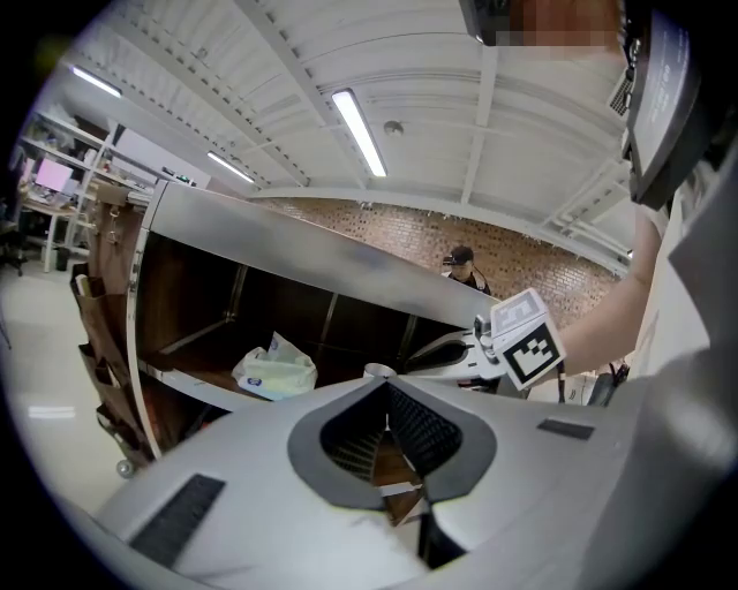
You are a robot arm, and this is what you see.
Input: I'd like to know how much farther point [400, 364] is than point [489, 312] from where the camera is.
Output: 34.6 cm
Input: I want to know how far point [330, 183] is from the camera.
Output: 277.2 cm
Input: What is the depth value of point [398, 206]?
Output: 242.6 cm
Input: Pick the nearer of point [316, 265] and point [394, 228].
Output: Point [316, 265]
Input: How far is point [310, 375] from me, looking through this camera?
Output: 30.0 cm
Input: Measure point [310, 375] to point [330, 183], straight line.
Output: 330.6 cm
